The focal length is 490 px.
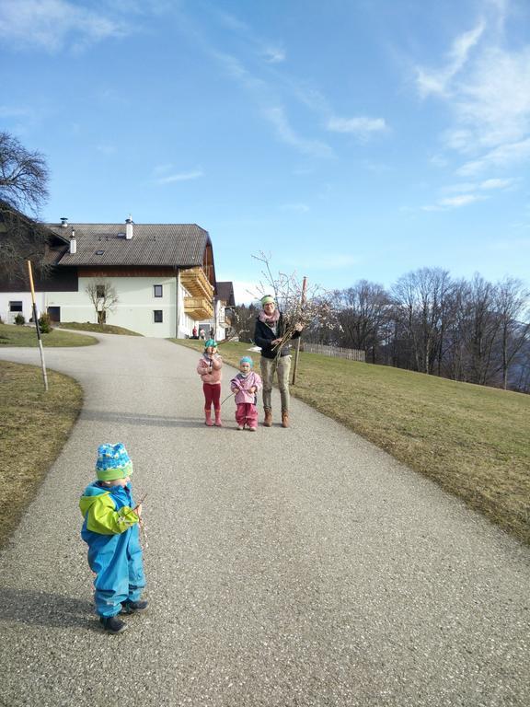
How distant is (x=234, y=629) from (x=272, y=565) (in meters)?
0.77

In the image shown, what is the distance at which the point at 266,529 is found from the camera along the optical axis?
4184 millimetres

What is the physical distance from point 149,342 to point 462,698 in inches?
1023

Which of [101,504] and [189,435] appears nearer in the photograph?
[101,504]

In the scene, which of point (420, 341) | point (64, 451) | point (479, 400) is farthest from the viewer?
point (420, 341)

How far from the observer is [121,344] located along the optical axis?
80.7 ft

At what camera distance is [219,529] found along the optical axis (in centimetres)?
416

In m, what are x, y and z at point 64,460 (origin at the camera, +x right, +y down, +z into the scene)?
(-2.46, 1.32, 5.96)

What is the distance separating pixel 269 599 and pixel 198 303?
4471cm

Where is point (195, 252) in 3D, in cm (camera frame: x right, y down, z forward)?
(-645, -935, 4506)

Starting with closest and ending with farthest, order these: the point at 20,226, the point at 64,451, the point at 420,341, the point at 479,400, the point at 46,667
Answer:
the point at 46,667 → the point at 64,451 → the point at 479,400 → the point at 20,226 → the point at 420,341

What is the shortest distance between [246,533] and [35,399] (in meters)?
6.63

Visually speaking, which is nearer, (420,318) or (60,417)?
(60,417)

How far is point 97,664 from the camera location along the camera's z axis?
2564mm

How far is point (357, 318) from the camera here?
261ft

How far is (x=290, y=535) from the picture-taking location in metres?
4.10

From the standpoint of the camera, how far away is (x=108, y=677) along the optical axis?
8.11ft

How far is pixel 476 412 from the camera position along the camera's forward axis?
13.4m

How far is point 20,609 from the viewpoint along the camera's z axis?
3008 mm

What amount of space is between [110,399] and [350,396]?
18.9 feet

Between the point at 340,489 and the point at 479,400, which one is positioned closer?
the point at 340,489

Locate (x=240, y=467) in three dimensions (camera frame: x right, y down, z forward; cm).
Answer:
(-30, 138, 588)

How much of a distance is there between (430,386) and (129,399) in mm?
17098
